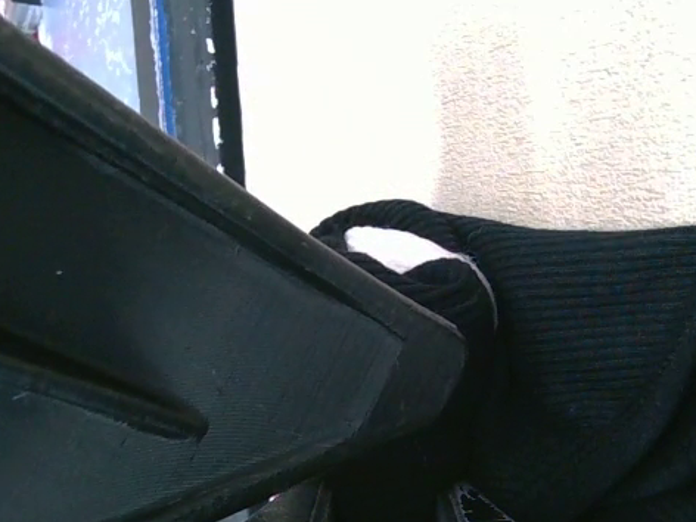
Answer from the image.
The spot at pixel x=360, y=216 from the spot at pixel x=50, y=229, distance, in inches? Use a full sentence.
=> The real-world distance between the spot at pixel x=360, y=216 and the spot at pixel x=50, y=229 is approximately 3.0 in.
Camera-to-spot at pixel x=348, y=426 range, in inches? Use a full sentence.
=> Along the camera's viewing axis, the spot at pixel x=348, y=426 is 3.2 in out.
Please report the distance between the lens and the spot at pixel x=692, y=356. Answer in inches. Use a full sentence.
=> The spot at pixel x=692, y=356 has a depth from the camera of 3.4 in.
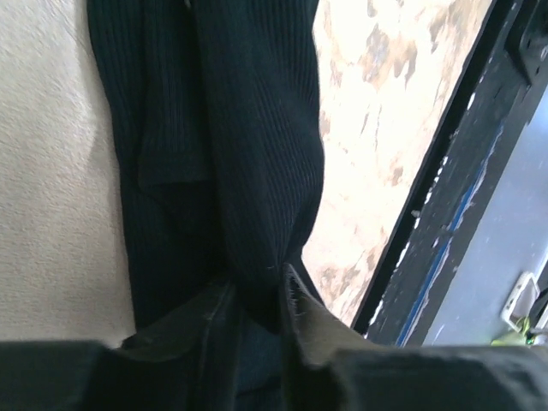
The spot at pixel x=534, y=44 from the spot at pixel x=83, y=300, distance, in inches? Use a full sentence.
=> The real-world distance between the spot at pixel x=534, y=44 and the spot at pixel x=83, y=300 is approximately 12.8 in.
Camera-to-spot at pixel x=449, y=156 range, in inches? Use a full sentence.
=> Along the camera's viewing axis, the spot at pixel x=449, y=156 is 10.0 in out.
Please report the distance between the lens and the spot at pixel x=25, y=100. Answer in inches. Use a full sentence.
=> The spot at pixel x=25, y=100 has a depth from the camera of 3.6 in.
